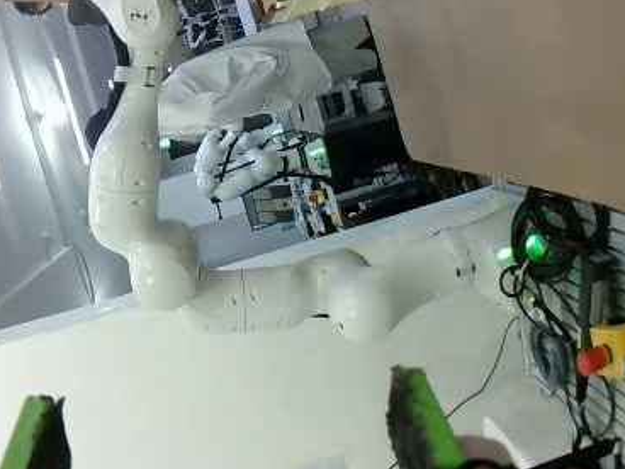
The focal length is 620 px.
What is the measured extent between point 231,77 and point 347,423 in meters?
1.24

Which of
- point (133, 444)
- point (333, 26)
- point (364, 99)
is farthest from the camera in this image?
point (364, 99)

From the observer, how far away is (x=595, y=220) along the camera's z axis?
82.8cm

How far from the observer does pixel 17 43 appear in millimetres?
4114

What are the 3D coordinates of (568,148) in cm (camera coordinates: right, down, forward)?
(28.1, -9.1, 62.6)

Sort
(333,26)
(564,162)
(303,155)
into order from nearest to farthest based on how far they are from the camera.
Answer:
(564,162) < (333,26) < (303,155)

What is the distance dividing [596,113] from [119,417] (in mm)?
1831

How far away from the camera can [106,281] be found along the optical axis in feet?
16.14

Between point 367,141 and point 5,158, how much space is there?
2.27m

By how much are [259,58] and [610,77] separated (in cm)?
161.5

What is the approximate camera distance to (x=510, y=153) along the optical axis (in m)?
0.77

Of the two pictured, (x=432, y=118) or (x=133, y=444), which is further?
(x=133, y=444)

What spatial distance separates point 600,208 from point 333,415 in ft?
4.66

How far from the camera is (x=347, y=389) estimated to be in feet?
6.63

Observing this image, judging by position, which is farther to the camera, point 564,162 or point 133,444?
point 133,444

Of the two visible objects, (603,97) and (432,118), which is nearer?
(603,97)

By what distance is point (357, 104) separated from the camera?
394.5 centimetres

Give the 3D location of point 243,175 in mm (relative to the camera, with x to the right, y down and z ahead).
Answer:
(-370, -318, 3284)

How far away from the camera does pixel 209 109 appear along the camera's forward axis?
192.5 cm

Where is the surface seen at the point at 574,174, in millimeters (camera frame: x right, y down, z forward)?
(290, -64, 629)

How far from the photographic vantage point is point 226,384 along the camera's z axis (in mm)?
1982

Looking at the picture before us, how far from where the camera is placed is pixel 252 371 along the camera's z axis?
1984 mm

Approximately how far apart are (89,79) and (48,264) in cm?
245.0
